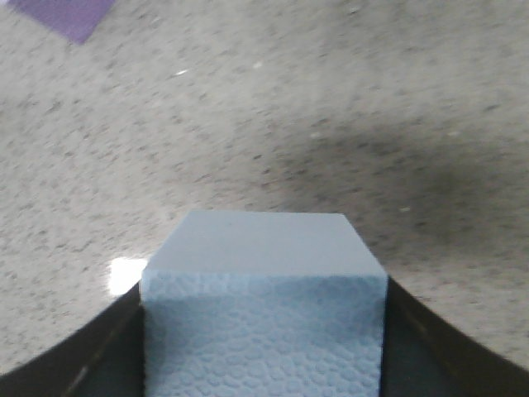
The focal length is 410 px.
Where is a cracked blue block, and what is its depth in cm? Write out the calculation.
Pixel: (263, 302)
Endpoints: (142, 303), (384, 303)
Apparent size = 384 - 142 = 242 px
Real size ≈ 5.7 cm
Depth = focal length * real size / apparent size = 410 * 5.7 / 242 = 9.7 cm
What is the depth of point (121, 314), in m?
0.088
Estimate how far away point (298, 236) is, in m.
0.126
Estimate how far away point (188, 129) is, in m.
0.232
